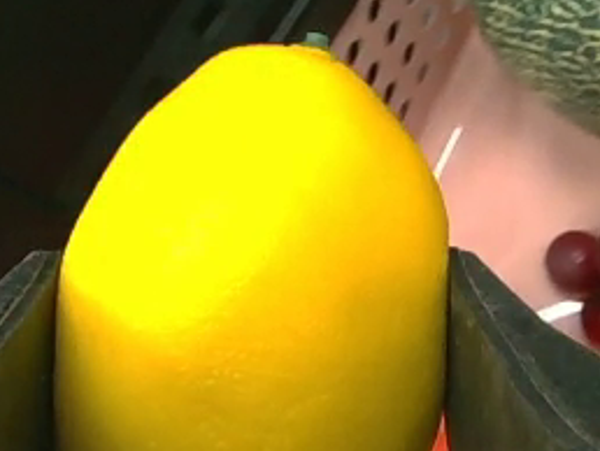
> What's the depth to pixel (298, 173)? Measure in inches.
around 4.8 in
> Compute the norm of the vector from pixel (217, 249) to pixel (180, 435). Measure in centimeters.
around 2.3 cm
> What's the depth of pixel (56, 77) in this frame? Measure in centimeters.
around 20.2 cm
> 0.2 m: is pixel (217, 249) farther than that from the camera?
no
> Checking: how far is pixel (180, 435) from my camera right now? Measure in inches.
around 4.5 in
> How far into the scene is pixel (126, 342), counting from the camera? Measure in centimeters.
around 11.4 cm
